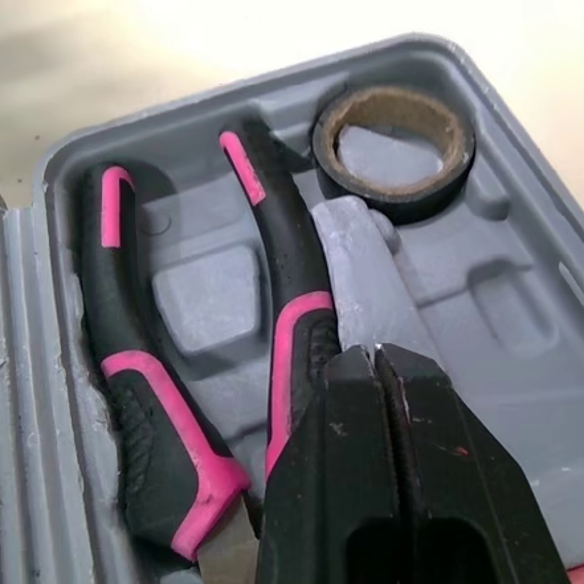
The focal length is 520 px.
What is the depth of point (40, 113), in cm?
16.9
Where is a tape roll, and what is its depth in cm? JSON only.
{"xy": [379, 106], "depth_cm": 14.8}
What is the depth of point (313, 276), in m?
0.119
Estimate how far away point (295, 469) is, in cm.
6.4
